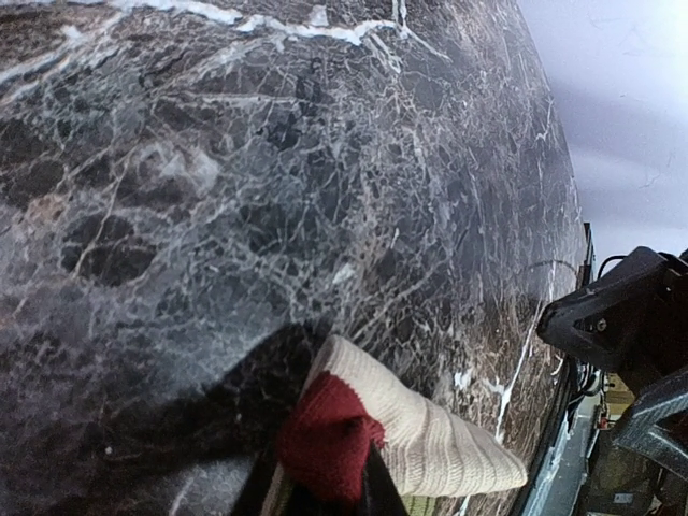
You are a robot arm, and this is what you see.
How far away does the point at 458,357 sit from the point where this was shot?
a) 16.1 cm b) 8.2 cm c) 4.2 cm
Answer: a) 16.1 cm
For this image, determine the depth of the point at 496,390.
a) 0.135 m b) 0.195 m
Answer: b) 0.195 m
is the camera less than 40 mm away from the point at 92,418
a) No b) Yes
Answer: a) No
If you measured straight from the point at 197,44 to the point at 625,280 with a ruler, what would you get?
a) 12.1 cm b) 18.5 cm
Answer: b) 18.5 cm
